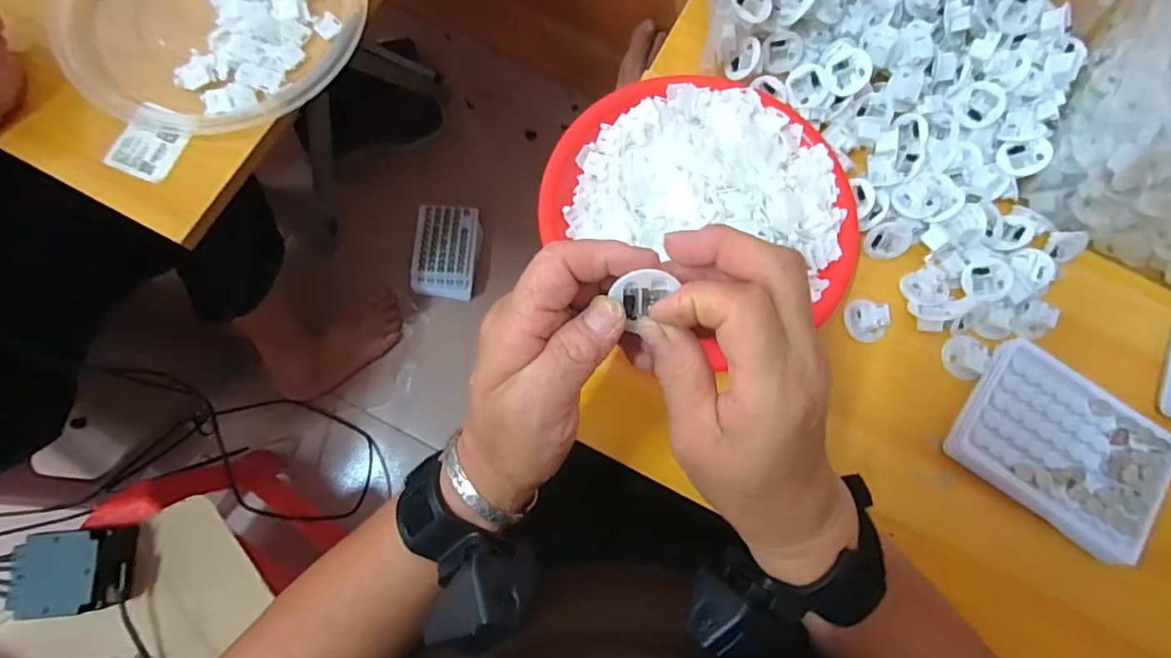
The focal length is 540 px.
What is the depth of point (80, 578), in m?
0.490
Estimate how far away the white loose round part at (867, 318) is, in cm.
40.6
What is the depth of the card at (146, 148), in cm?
42.0
